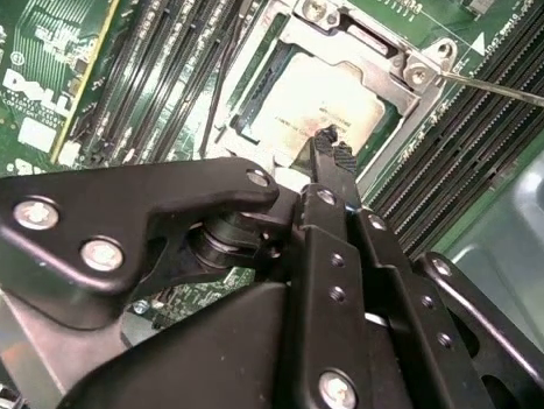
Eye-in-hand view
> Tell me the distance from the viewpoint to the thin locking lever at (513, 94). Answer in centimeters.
It's roughly 13 centimeters from the lens.
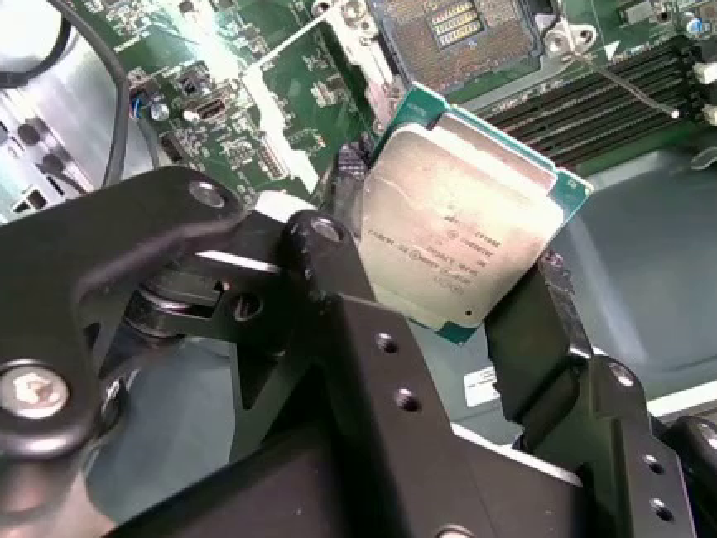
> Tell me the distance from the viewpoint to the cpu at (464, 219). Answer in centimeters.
It's roughly 14 centimeters from the lens.
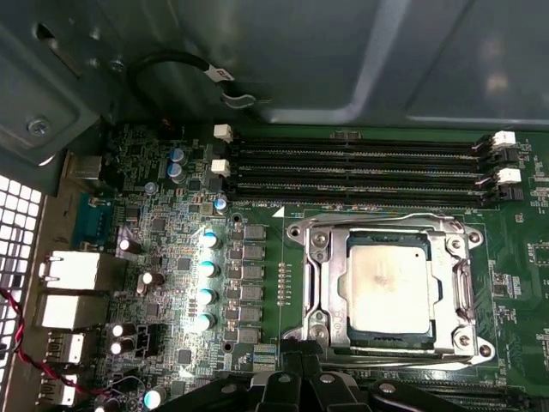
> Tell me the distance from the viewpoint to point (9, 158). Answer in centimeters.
It's roughly 13 centimeters from the lens.
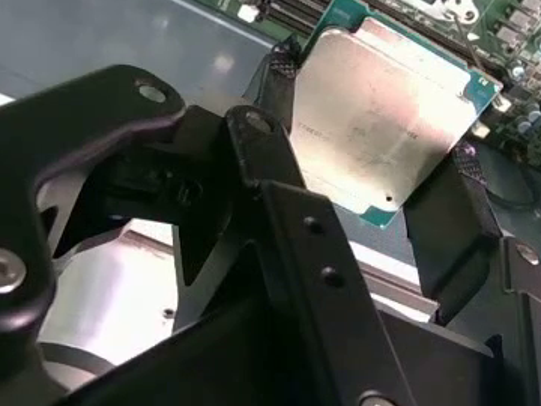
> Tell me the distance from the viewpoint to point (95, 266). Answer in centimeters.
It's roughly 45 centimeters from the lens.
